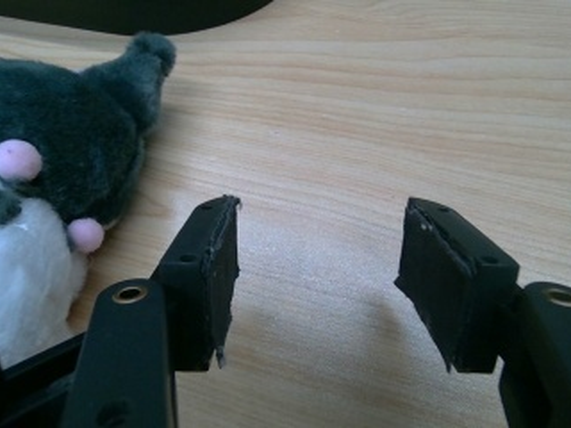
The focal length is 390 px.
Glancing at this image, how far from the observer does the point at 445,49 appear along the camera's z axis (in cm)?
18.5

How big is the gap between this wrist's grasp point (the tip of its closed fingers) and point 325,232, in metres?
0.020

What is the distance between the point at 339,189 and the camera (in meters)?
0.141

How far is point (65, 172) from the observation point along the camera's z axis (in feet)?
0.349

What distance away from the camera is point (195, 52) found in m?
0.191

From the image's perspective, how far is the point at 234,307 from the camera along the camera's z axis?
11.8 cm

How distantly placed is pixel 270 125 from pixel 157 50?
0.168 ft

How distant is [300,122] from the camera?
0.529ft

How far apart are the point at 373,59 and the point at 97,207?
13.8 cm

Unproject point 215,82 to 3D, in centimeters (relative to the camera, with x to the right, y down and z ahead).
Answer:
(-3.2, -6.0, 17.7)

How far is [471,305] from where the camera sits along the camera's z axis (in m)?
0.070

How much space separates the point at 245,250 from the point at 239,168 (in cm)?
3.6

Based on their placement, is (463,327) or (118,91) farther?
(118,91)

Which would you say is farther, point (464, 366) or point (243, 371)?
point (243, 371)

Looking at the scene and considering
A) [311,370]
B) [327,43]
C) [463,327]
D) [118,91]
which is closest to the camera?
[463,327]

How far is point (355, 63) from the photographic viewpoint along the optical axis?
0.181 meters

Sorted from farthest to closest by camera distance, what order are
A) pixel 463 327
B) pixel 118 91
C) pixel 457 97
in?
1. pixel 457 97
2. pixel 118 91
3. pixel 463 327

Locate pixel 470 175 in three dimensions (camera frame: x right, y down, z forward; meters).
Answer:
(0.068, -0.014, 0.143)

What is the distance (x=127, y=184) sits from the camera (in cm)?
12.7

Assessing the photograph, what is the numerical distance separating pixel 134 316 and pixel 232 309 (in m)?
0.059

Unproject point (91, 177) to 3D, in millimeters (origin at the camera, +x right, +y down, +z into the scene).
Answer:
(-56, -11, 112)

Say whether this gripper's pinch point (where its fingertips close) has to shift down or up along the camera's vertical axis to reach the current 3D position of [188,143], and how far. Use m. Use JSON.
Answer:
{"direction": "up", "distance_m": 0.035}

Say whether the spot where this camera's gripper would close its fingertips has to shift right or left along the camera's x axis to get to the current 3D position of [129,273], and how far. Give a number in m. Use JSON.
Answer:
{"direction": "left", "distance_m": 0.060}

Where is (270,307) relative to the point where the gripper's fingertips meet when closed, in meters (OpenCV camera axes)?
(-0.014, 0.022, 0.005)

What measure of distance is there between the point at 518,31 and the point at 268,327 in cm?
18.9

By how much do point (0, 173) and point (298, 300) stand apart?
0.085m

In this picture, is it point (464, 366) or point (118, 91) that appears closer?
point (464, 366)
